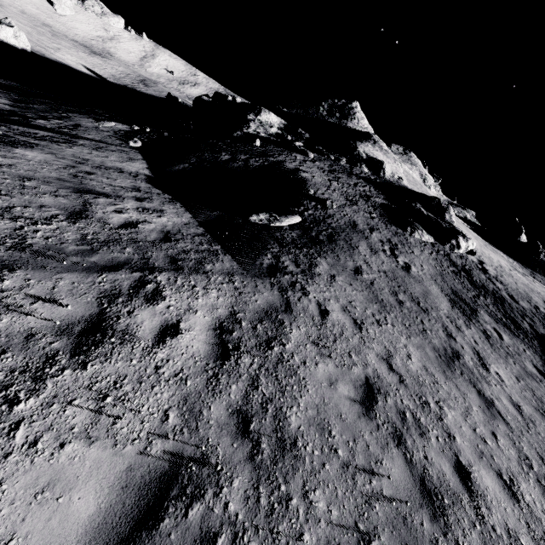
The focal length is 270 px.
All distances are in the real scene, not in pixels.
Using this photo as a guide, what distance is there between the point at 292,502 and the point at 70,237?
254 inches

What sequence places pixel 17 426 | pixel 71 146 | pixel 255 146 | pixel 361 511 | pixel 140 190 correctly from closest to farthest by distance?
pixel 17 426 → pixel 361 511 → pixel 140 190 → pixel 71 146 → pixel 255 146

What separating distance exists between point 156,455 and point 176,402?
2.34 ft

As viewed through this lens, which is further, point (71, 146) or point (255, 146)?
point (255, 146)

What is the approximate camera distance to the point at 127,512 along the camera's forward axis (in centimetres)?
292

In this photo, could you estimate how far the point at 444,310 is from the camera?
35.9 feet

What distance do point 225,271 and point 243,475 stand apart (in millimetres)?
4560

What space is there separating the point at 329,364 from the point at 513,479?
4067 millimetres

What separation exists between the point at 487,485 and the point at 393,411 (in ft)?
6.08

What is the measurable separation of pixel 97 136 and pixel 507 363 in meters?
22.0

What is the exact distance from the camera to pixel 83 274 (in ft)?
16.3

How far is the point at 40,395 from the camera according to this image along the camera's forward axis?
11.0 ft

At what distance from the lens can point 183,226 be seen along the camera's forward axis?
913cm

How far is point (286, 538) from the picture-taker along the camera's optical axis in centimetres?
321

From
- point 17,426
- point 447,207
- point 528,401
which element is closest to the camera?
point 17,426

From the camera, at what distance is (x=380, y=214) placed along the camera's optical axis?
1953cm

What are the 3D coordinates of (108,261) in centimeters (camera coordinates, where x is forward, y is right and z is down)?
(564, -339, -22)

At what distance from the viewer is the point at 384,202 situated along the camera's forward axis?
22516 millimetres

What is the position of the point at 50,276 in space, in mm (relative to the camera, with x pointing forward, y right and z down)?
(4645, -3781, 65)

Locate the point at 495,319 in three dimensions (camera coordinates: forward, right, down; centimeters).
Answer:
(1250, 1021, 217)

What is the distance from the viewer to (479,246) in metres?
24.7

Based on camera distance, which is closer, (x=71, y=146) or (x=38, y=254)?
(x=38, y=254)

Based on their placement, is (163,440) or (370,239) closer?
(163,440)
